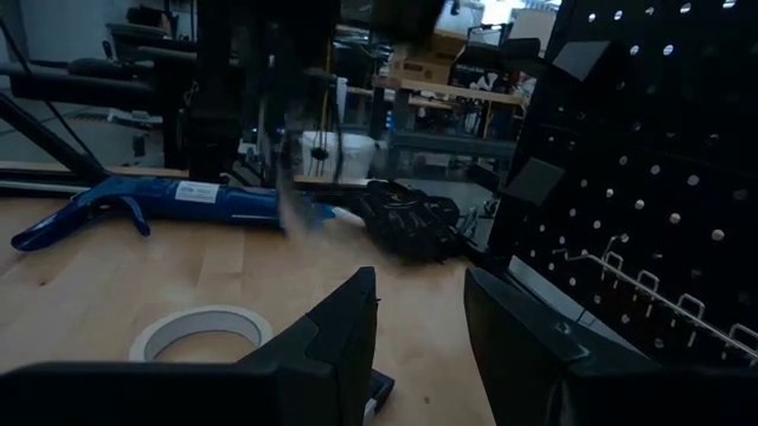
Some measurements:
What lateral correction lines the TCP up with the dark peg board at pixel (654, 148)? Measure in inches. Right: 8.7 in.
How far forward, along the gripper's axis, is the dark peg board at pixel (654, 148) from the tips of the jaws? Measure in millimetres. 227 mm.
